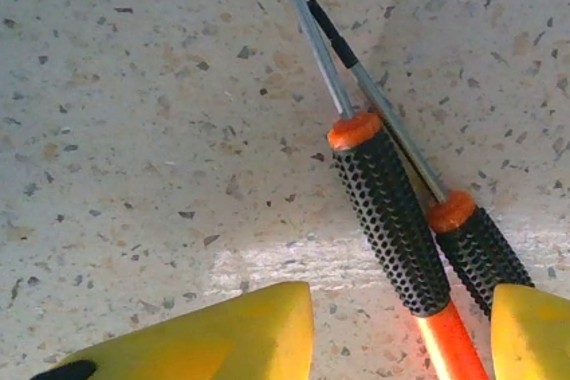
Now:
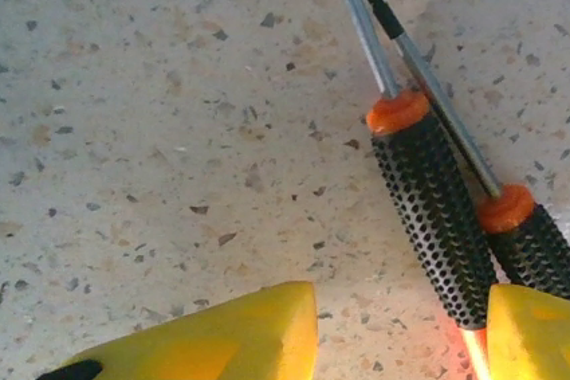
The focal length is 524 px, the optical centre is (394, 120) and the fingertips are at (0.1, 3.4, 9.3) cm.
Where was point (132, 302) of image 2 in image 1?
[129, 296]
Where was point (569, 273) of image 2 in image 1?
[506, 267]
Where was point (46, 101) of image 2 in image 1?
[55, 123]
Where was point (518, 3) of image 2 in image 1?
[459, 35]
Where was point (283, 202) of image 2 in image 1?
[259, 207]
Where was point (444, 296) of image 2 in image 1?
[398, 287]
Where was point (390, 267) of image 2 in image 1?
[354, 264]
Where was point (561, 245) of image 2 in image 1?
[499, 242]
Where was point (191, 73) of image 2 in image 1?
[178, 98]
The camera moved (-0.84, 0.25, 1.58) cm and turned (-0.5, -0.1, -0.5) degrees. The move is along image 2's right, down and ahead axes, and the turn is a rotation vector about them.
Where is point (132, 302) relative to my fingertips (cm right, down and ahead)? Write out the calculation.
Match in image 1: (129, 296)
Lens distortion: small
Corrected for the turn = (129, 296) rotated by (0.5, 0.1, 0.5) degrees = (129, 288)
Parallax in y = 288 - 302 = -14 px
Pixels from centre = 288 - 120 = 168 px
Depth = (focal length * move down - pixels from centre * move ahead) / parallax = (524 * 0.25 - 168 * 1.58) / (-14) = (131 - 265.44) / (-14) = -134.44 / (-14) = 9.6 cm
Right of the camera = (x - centre x) * depth / focal length = (132 - 394) * 9.6 / 524 = -4.8 cm
Down from the camera = (y - centre y) * depth / focal length = (302 - 120) * 9.6 / 524 = 3.3 cm
From the fingertips = (right, down, depth) - fingertips = (-4.8, 3.3, 9.6) - (0.1, 3.4, 9.3) = (-4.9, -0.1, 0.3) cm
Would closing now pinch that exact spot? maybe
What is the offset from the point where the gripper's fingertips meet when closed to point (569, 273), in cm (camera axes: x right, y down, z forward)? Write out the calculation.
Match in image 1: (506, 267)
Lens distortion: small
Corrected for the turn = (506, 267) rotated by (0.5, 0.1, 0.5) degrees = (505, 263)
Parallax in x = 505 - 569 = -64 px
Pixels from centre = 505 - 394 = 111 px
Depth = (focal length * move right - pixels from centre * move ahead) / parallax = (524 * (-0.84) - 111 * 1.58) / (-64) = (-440.16 - 175.38) / (-64) = -615.54 / (-64) = 9.6 cm
Right of the camera = (x - centre x) * depth / focal length = (569 - 394) * 9.6 / 524 = 3.2 cm
Down from the camera = (y - centre y) * depth / focal length = (273 - 120) * 9.6 / 524 = 2.8 cm
From the fingertips = (right, down, depth) - fingertips = (3.2, 2.8, 9.6) - (0.1, 3.4, 9.3) = (3.1, -0.6, 0.3) cm
Would closing now pinch that exact spot? maybe
